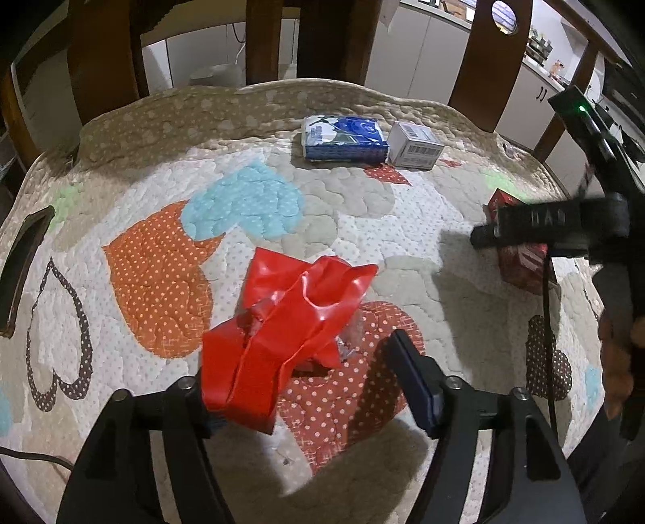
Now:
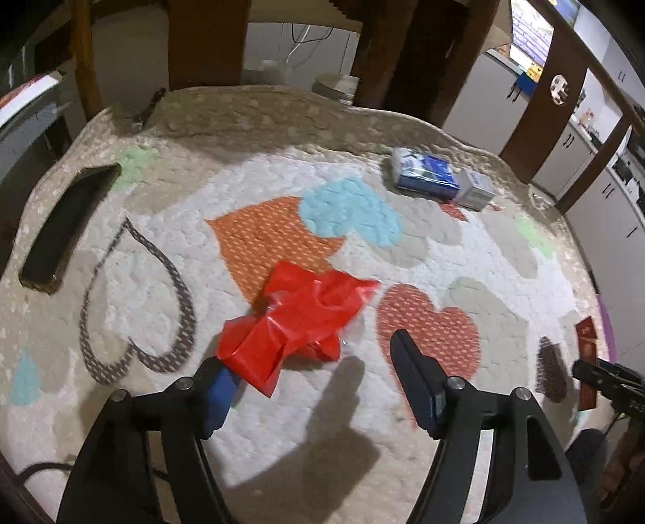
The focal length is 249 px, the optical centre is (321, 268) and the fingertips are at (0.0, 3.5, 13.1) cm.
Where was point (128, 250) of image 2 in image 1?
[52, 288]
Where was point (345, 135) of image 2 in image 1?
[246, 119]
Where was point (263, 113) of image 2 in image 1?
[163, 121]
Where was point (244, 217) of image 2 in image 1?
[132, 236]
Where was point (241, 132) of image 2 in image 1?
[148, 147]
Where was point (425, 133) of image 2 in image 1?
[343, 93]
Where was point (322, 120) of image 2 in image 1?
[218, 111]
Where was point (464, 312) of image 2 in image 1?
[395, 306]
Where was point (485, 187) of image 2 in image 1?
[426, 139]
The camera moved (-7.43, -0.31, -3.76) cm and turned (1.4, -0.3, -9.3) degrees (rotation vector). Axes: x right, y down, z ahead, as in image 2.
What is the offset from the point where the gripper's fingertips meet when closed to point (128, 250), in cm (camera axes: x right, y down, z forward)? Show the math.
Match in image 1: (52, 288)
Lens distortion: too large to triangulate
Estimated depth ~ 15.0 cm
Right of the camera ~ -15.0 cm
Down from the camera ~ -1.4 cm
From the fingertips = (right, down, depth) - fingertips = (-15.0, -1.4, 15.0) - (0.0, 3.5, 13.1) = (-15.0, -4.9, 1.9) cm
Is that point where the fingertips would close? no
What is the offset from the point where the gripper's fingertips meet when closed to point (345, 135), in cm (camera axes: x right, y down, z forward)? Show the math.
Match in image 1: (246, 119)
Lens distortion: too large to triangulate
Estimated depth ~ 24.3 cm
Right of the camera ~ 2.7 cm
Down from the camera ~ -14.6 cm
From the fingertips = (right, down, depth) - fingertips = (2.7, -14.6, 24.3) - (0.0, 3.5, 13.1) = (2.7, -18.1, 11.2) cm
Is that point where the fingertips would close? no
